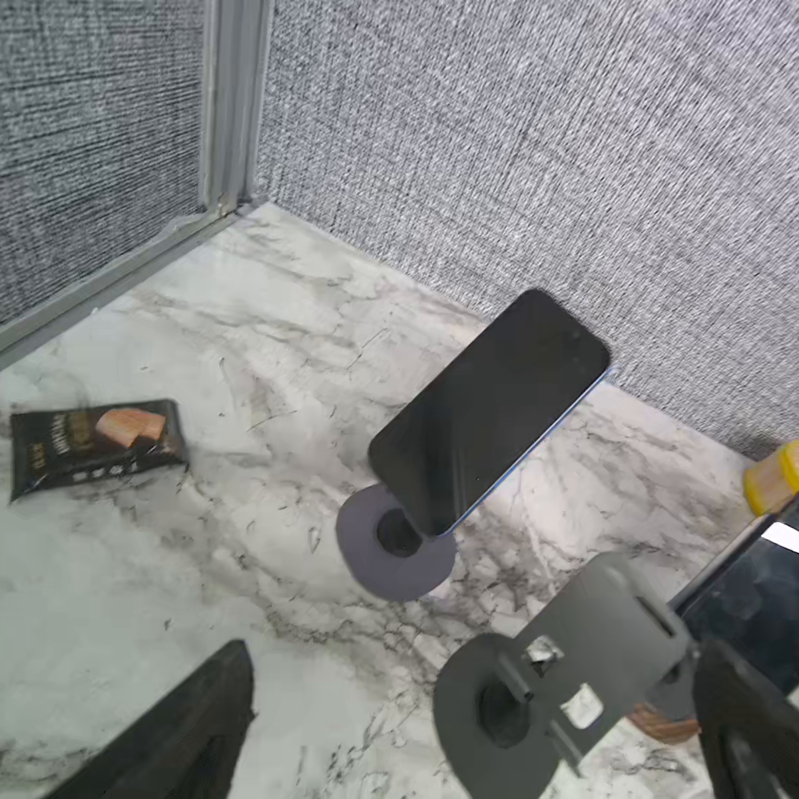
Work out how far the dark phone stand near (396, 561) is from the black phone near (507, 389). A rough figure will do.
About 130 mm
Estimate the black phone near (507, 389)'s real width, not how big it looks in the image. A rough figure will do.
About 68 mm
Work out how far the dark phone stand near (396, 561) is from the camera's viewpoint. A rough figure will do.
About 293 mm
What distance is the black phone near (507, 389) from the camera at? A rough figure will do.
About 257 mm
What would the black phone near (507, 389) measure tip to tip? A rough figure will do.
About 140 mm
